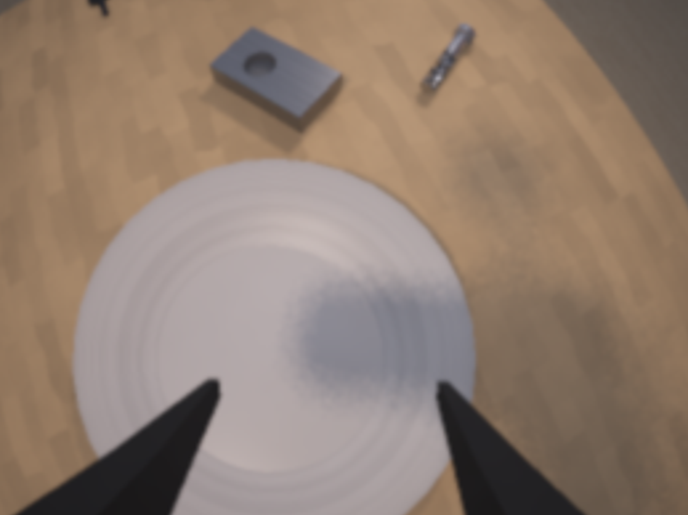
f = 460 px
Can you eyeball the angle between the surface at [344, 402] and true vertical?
90 deg

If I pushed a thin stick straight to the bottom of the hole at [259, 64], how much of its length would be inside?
1.0 centimeters

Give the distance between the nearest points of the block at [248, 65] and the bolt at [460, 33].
5.8 centimeters

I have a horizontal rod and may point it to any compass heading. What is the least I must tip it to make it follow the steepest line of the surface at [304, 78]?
0 deg

